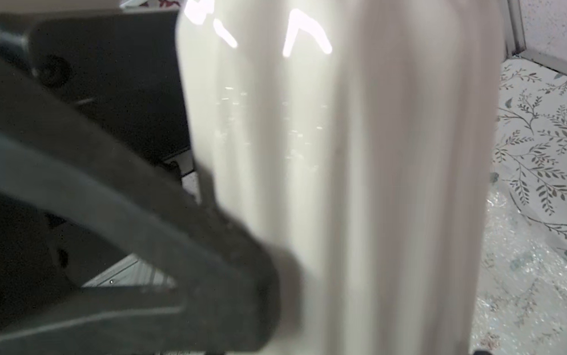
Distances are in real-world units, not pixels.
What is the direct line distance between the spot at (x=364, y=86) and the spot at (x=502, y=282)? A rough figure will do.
around 0.40 metres
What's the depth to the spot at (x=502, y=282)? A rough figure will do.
around 0.37 metres
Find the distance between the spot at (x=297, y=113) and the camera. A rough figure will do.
around 0.06 metres
